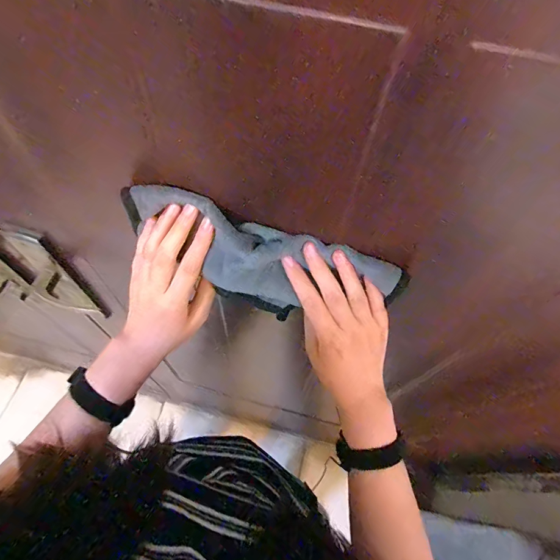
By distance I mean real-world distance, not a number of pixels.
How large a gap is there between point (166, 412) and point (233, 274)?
1.407 m

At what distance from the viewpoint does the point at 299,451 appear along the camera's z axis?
1.568m

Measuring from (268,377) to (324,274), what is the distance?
139.6 centimetres

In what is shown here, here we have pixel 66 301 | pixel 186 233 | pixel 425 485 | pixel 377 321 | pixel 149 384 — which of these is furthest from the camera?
pixel 149 384

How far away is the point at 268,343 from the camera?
5.478ft

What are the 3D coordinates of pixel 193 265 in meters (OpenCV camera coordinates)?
(-0.083, -0.014, 0.352)

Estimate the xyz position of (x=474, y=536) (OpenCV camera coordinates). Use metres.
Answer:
(0.395, 0.519, 0.742)

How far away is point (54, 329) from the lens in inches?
66.59

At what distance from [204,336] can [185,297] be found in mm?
1295

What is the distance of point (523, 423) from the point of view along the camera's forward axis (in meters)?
0.763

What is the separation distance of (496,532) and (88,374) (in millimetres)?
786

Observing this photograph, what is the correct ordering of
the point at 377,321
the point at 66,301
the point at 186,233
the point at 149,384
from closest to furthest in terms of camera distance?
1. the point at 186,233
2. the point at 377,321
3. the point at 66,301
4. the point at 149,384

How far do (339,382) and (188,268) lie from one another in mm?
193

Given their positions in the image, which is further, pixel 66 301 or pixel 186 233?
pixel 66 301

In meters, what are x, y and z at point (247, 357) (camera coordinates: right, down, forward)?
(-0.145, 0.352, 1.659)

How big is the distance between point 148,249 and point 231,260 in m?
0.081

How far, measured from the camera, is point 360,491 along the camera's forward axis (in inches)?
16.45

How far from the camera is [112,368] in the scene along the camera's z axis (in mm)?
402

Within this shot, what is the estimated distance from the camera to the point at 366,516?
40.3 cm

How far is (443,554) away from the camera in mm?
793

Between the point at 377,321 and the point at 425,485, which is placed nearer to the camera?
the point at 377,321

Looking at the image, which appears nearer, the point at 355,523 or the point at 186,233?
the point at 186,233

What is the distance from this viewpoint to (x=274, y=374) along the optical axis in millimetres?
1666
